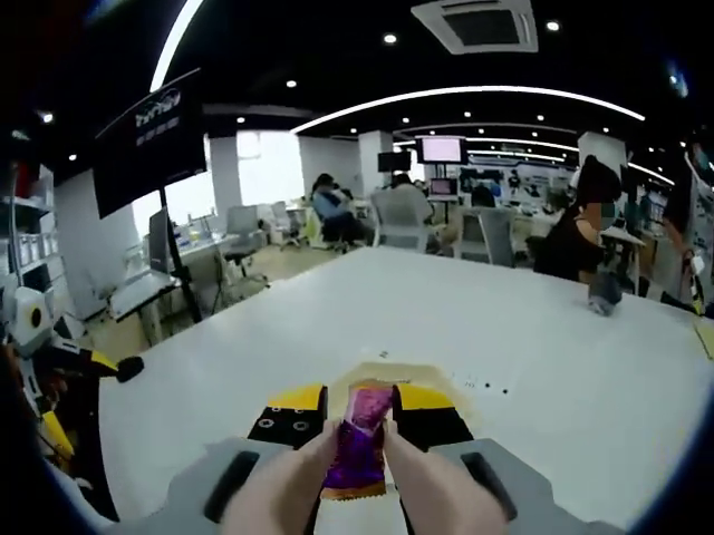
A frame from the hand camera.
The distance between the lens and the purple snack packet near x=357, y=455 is 9.3 cm.
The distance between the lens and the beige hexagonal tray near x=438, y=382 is 31.4 cm.
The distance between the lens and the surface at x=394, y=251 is 102.1 cm.
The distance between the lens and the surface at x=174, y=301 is 237.9 cm.
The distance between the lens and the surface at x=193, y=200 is 355.4 cm.
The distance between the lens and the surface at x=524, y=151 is 438.9 cm.
